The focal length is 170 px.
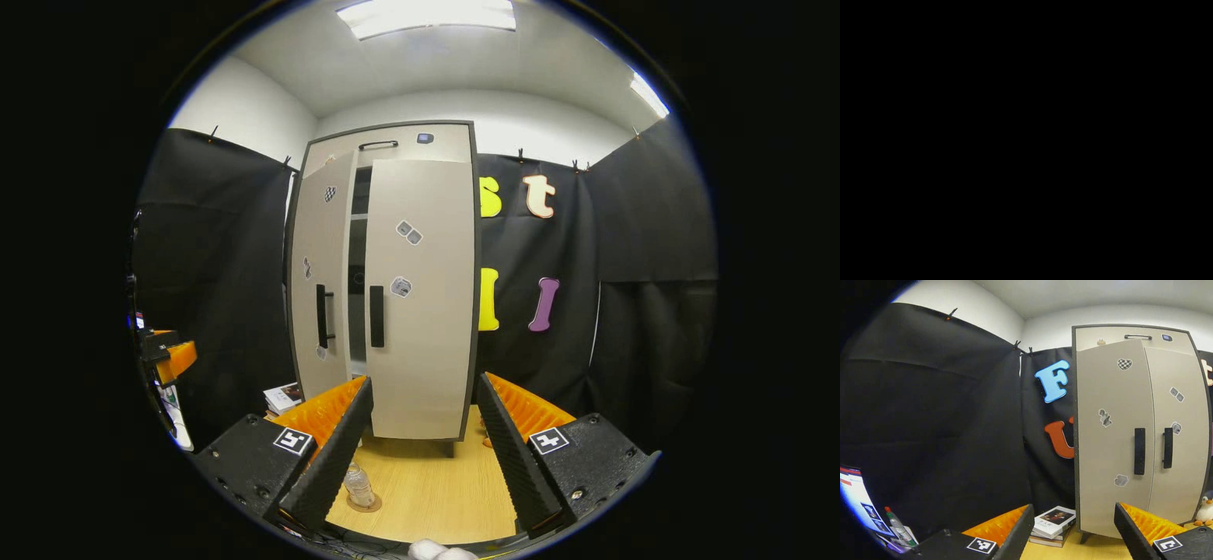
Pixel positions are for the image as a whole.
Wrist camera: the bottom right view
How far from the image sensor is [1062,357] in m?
1.112

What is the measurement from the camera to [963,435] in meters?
0.834

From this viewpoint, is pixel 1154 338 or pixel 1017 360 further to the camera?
pixel 1017 360

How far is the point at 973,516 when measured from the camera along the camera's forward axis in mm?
762

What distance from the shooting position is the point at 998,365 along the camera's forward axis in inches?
40.40

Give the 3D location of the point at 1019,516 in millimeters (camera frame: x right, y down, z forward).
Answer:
(-12, 91, 119)

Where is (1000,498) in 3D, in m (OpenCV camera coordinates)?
(-0.202, 0.548, 0.946)

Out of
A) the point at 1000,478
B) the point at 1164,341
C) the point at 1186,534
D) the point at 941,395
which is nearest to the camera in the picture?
the point at 1186,534

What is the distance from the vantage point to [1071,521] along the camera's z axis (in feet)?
2.126

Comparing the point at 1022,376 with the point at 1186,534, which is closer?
the point at 1186,534

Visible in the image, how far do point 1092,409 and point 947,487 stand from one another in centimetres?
77.9

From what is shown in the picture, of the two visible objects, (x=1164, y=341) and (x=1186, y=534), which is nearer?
(x=1186, y=534)

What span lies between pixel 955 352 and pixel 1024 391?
0.619 metres

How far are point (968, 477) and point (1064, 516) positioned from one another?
559mm

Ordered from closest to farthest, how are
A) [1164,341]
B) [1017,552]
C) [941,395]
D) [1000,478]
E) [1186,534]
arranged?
[1186,534] → [1017,552] → [1164,341] → [941,395] → [1000,478]

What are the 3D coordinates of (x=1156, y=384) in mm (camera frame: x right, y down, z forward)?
(342, -123, 343)

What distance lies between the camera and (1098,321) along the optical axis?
1309 millimetres

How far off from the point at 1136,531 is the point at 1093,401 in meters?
0.451

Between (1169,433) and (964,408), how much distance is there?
2.927ft

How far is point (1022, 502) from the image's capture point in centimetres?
109.0

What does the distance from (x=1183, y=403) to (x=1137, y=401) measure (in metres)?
0.162

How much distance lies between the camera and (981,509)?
82.3cm

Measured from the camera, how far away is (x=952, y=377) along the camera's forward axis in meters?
0.771
